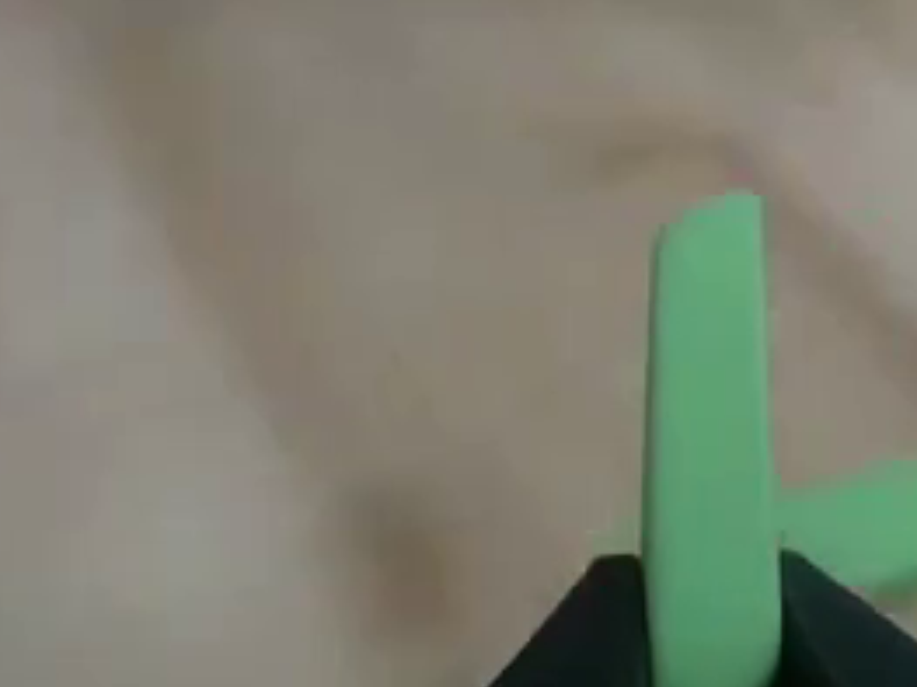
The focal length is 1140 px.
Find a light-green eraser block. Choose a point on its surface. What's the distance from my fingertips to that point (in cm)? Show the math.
Where the fingertips would meet: at (717, 615), depth ≈ 10.9 cm
Light-green eraser block: at (709, 465), depth ≈ 10.1 cm
Ahead = object depth - fingertip depth = 10.1 - 10.9 = -0.8 cm
Right of the fingertips ≈ -0.1 cm
Down from the fingertips ≈ -1.5 cm
Straight-line distance = √(ahead² + right² + down²) = √((-0.8)² + (-0.1)² + (-1.5)²) = 1.7 cm
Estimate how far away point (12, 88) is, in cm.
30.6
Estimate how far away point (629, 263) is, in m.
0.25
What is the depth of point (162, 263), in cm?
26.1
